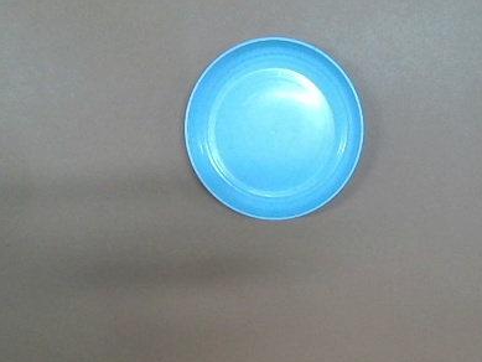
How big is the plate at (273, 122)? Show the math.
Actual span ≈ 19.8 cm
Edges: (210, 192), (337, 65)
Apparent span = √((337 − 210)² + (192 − 65)²) = 180 px
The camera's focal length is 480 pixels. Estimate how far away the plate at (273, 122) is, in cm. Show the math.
Distance from the camera = focal length × actual span / apparent span = 480 × 19.8 / 180 = 52.8 cm
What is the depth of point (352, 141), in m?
0.534
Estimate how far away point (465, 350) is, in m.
0.613
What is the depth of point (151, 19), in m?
0.525
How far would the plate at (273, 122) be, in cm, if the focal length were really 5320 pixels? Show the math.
Distance from the camera = focal length × actual span / apparent span = 5320 × 19.8 / 180 = 585.2 cm
